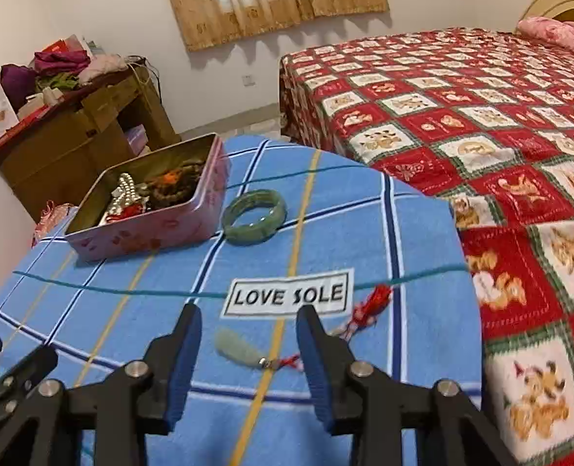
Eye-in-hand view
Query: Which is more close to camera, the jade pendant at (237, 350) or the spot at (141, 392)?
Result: spot at (141, 392)
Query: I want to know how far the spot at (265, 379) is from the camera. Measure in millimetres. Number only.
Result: 169
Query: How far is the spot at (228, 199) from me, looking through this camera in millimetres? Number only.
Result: 333
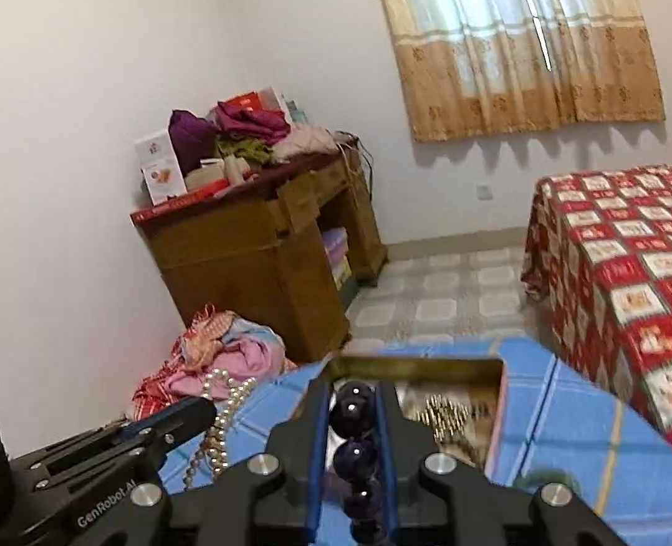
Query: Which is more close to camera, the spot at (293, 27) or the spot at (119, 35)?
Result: spot at (119, 35)
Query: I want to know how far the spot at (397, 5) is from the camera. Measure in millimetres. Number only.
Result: 1669
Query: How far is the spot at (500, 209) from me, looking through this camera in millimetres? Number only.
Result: 2043
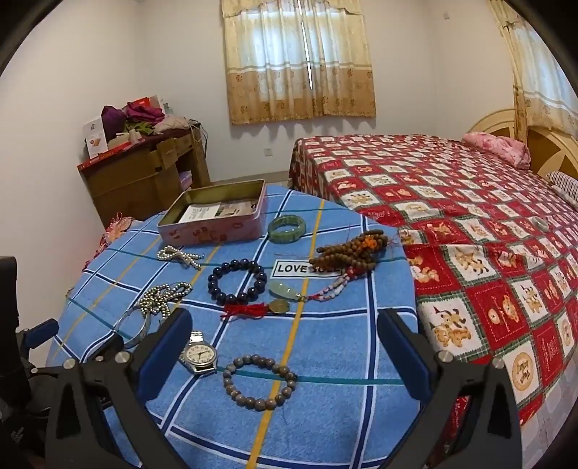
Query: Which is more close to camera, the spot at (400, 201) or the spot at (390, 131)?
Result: spot at (400, 201)
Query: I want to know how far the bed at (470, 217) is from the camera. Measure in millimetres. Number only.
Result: 332
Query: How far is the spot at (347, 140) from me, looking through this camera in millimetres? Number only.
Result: 1110
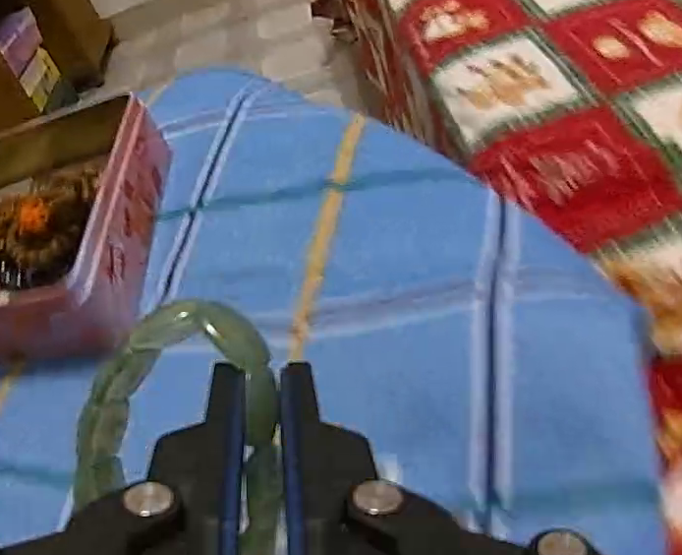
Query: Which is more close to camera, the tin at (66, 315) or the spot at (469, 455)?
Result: spot at (469, 455)
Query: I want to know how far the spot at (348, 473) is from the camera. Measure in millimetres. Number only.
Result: 88
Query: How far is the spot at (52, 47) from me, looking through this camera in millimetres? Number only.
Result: 1706
